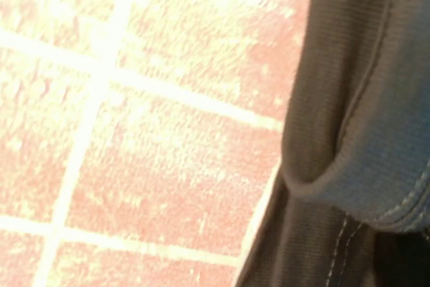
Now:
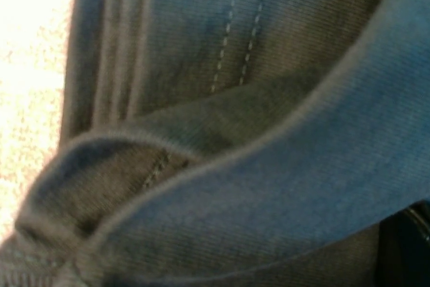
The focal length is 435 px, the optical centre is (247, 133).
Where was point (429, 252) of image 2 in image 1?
on the gripper
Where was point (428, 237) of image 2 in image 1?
on the gripper
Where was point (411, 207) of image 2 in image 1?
on the gripper
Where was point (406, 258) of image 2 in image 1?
on the gripper
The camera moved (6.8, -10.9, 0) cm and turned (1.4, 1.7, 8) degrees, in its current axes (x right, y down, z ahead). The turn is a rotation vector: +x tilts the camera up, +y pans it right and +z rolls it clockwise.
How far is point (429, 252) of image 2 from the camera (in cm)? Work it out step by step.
Match in image 1: it moves with the camera, so can't triangulate
Estimated depth ≈ 9.4 cm
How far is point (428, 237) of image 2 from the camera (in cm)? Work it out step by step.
Match in image 1: it moves with the camera, so can't triangulate
Estimated depth ≈ 9.8 cm
